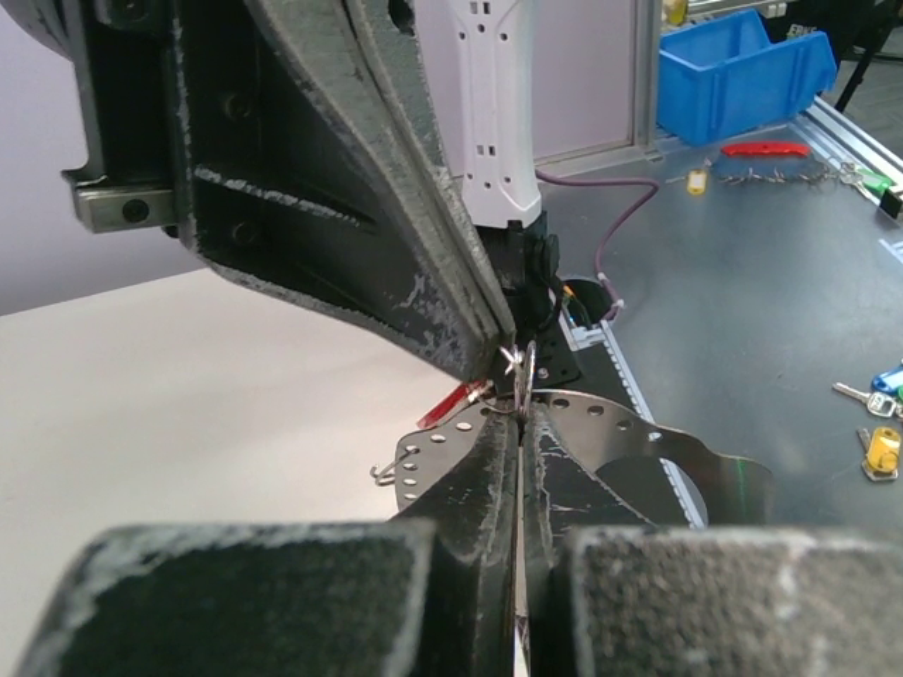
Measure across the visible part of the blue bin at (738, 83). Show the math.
Real size ≈ 23.8 cm
Opposite edges: (657, 98), (828, 45)
Size in pixels = √((828 - 657)² + (98 - 45)²) = 179 px
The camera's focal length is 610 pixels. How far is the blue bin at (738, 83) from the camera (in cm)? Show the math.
Distance = focal length · real size / size in pixels = 610 · 23.8 / 179 = 81.1 cm
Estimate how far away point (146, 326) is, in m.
0.730
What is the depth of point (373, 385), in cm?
62.9
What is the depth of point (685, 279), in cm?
68.2
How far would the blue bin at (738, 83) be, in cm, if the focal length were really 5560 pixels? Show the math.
Distance = focal length · real size / size in pixels = 5560 · 23.8 / 179 = 739.3 cm
